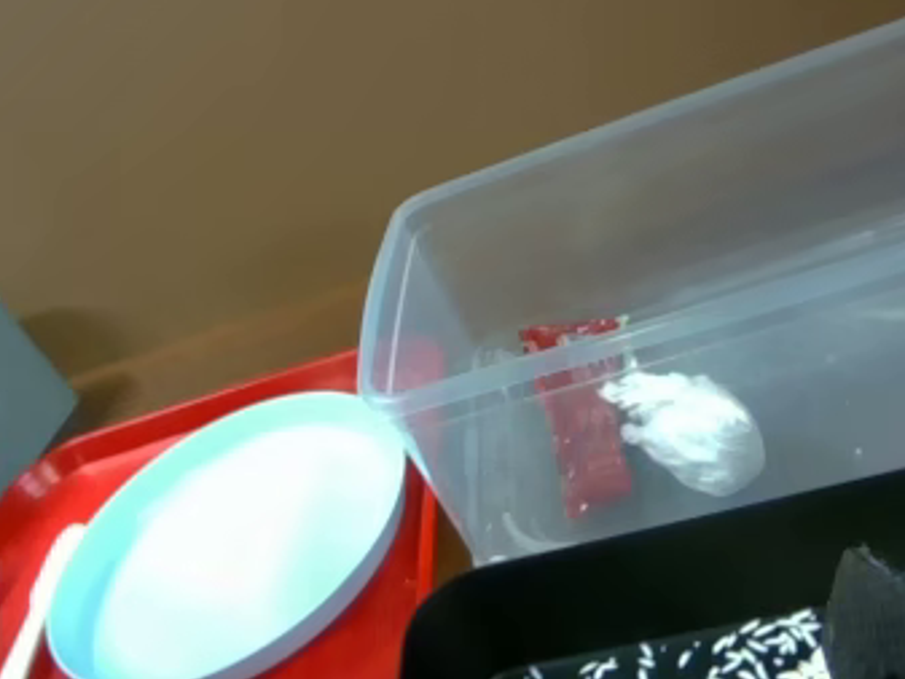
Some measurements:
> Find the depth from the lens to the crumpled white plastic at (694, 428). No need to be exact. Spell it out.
twenty-nine centimetres
